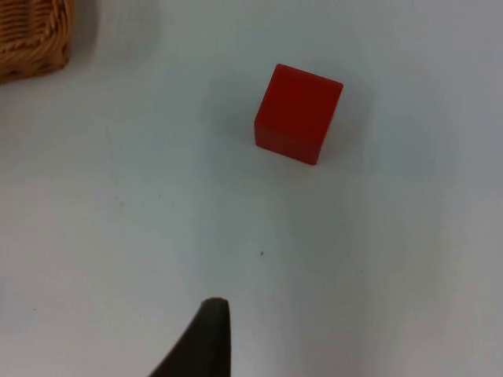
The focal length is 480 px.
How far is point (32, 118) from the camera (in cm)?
38.8
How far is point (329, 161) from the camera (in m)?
0.371
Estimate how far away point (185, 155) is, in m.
0.376
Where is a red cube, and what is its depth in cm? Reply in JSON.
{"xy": [298, 114], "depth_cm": 32.9}
